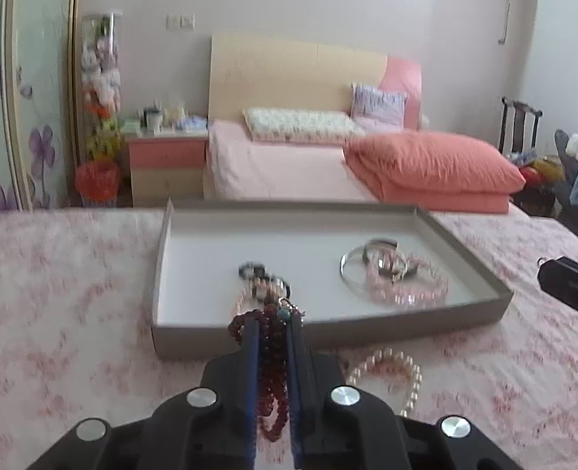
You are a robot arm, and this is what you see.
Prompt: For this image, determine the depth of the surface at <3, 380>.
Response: about 0.18 m

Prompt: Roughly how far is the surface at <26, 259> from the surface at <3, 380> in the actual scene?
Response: about 0.17 m

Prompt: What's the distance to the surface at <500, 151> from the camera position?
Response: about 2.34 m

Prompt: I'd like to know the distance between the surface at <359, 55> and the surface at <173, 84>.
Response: about 1.23 m

